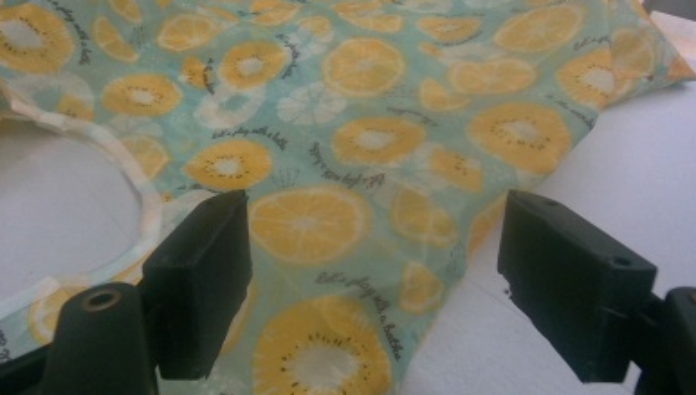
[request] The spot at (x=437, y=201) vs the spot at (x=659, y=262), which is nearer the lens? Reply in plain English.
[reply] I'd say the spot at (x=437, y=201).
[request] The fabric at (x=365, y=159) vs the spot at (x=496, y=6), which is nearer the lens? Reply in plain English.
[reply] The fabric at (x=365, y=159) is closest.
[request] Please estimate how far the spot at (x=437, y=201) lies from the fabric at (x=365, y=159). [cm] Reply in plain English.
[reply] I get 4.4 centimeters.
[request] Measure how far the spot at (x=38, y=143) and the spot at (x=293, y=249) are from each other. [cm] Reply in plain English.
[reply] ~18.5 centimeters
